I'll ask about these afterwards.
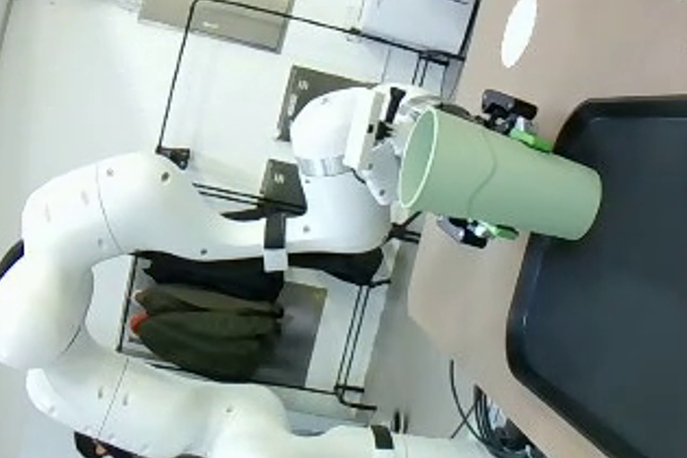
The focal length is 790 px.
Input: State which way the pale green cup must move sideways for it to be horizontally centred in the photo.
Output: left
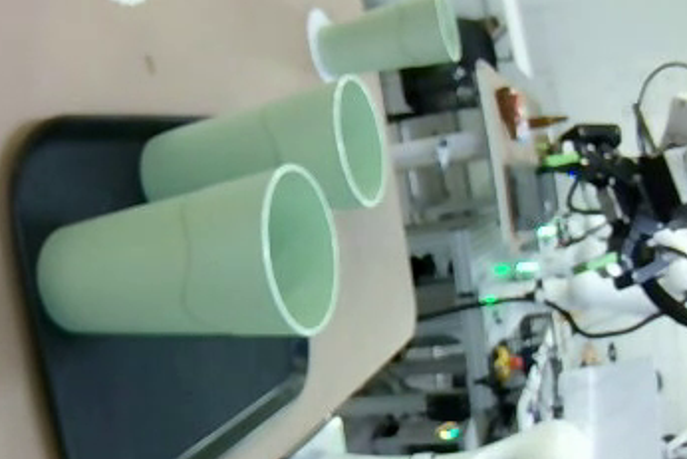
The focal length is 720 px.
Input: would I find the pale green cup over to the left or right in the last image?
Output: left
